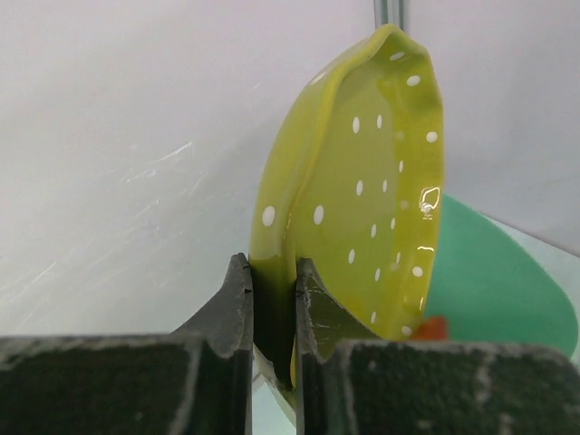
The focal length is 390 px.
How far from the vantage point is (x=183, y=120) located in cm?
37.3

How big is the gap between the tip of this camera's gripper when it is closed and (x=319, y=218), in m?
0.028

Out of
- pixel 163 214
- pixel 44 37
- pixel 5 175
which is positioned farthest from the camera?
pixel 163 214

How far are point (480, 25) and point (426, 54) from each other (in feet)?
1.059

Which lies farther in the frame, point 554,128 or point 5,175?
point 554,128

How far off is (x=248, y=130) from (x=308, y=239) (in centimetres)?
30.5

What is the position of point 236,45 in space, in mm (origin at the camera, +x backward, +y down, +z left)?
(-376, -167, 52)

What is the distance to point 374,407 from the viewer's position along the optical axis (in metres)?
0.031

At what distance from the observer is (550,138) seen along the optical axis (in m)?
0.478

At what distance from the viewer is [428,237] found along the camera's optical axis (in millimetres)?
259

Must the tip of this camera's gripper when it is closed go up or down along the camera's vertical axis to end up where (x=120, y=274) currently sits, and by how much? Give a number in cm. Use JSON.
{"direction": "down", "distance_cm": 3.9}

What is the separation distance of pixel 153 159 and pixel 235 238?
16.8 centimetres

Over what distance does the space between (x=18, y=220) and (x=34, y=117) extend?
0.085 metres

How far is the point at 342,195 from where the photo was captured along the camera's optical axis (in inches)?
7.11

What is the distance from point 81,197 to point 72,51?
119 millimetres

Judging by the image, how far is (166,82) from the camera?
343 mm

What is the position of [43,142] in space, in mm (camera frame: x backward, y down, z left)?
(-294, -57, 189)

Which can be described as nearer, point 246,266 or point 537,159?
point 246,266

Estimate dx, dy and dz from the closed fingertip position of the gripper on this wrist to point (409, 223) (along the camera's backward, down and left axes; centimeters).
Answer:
(-10.7, -1.5, -8.1)

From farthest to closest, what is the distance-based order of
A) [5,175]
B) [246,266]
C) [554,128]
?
1. [554,128]
2. [5,175]
3. [246,266]

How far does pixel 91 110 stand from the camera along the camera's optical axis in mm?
308

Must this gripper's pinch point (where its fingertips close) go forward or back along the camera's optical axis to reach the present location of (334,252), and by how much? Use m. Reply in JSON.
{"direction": "forward", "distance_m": 0.031}

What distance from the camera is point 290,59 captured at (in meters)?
0.433

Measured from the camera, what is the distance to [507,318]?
34.9cm

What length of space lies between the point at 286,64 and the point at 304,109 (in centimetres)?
33.5

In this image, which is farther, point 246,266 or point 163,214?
point 163,214

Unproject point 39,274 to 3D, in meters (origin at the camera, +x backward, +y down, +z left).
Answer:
(-0.338, 0.050, 0.221)
